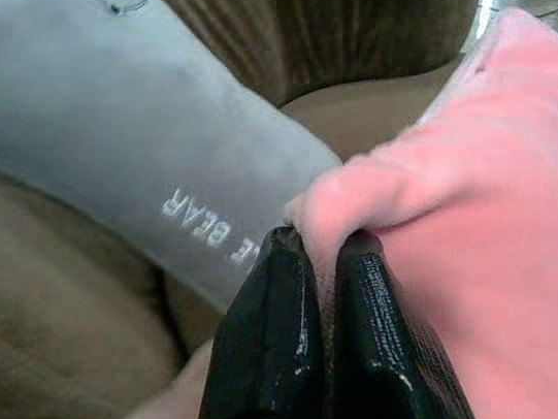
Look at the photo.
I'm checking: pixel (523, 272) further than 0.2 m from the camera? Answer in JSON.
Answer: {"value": false}
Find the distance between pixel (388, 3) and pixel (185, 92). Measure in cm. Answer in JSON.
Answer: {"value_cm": 40.4}
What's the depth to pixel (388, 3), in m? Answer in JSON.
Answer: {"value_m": 0.606}
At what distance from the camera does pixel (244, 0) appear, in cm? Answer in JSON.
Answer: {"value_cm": 58.3}
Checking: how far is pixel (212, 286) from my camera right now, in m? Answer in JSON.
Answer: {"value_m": 0.366}
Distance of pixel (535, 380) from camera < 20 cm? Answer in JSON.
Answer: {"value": true}
